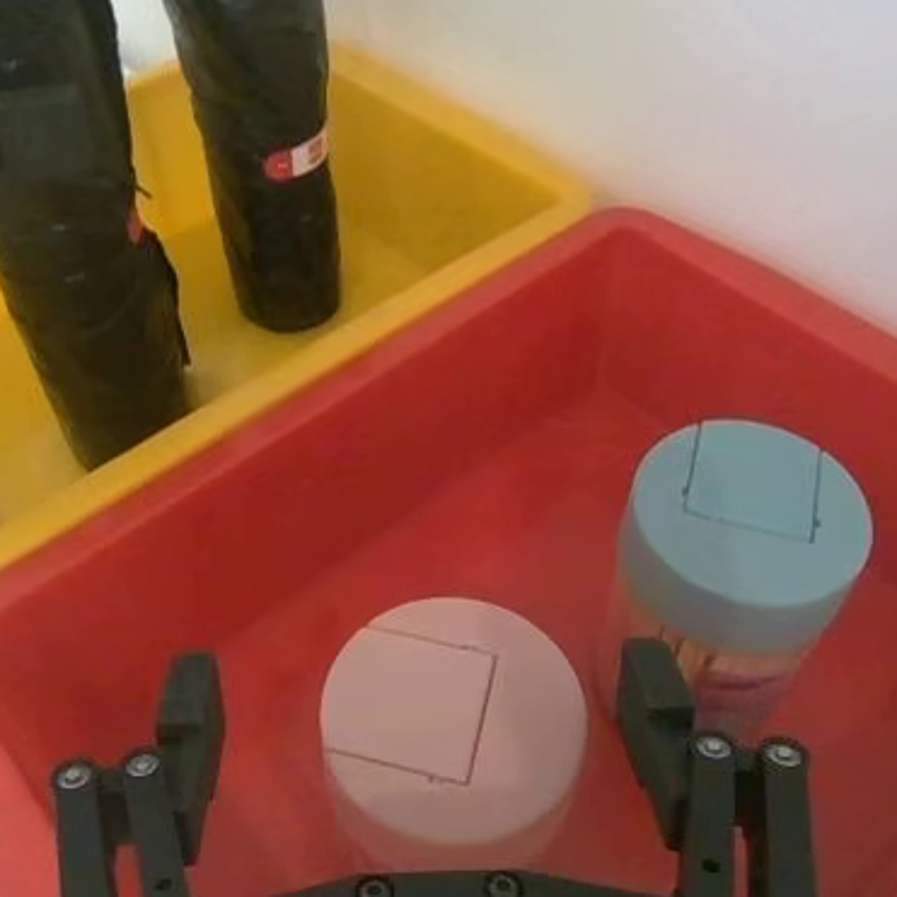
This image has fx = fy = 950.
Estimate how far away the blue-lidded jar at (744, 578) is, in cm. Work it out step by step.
Actual size ≈ 4.4 cm
Opposite edges: (620, 547), (843, 603)
Size in pixels = √((843 − 620)² + (603 − 547)²) = 230 px
Distance = focal length × actual size ÷ size in pixels = 950 × 4.4 ÷ 230 = 18.2 cm
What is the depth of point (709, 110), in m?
0.274
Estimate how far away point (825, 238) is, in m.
0.267
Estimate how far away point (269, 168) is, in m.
0.305
